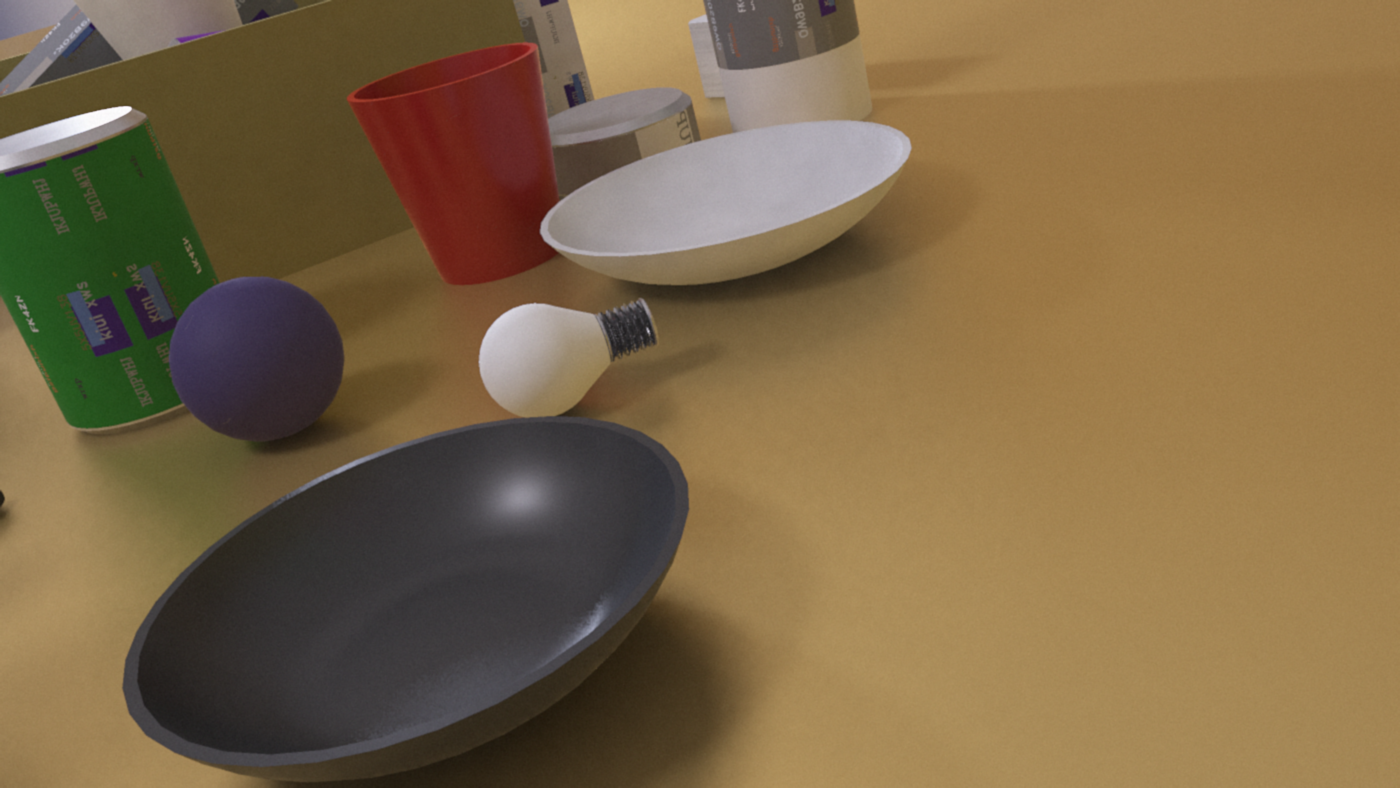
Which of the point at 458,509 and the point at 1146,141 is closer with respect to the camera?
the point at 458,509

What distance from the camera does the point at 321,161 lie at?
60.7 cm

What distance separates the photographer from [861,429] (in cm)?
32.9

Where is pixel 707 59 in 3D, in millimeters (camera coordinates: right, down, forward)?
(5, -206, 739)

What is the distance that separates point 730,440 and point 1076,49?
1.366 ft

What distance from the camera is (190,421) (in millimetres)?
457

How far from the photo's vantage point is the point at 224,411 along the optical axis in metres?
0.392

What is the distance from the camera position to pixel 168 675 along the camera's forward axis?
0.258 meters

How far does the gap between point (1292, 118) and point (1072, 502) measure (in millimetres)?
280

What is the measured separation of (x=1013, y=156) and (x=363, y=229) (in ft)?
1.087

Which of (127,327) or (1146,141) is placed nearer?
(127,327)

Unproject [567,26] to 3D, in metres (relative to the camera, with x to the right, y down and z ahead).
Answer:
(-0.075, -0.209, 0.680)

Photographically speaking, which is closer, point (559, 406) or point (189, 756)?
point (189, 756)

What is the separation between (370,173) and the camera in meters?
0.621

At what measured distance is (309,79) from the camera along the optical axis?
0.594 m

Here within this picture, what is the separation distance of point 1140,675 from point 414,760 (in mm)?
134

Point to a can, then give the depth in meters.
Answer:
[618, 133], 0.583 meters

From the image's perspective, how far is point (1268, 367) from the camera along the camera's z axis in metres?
0.308
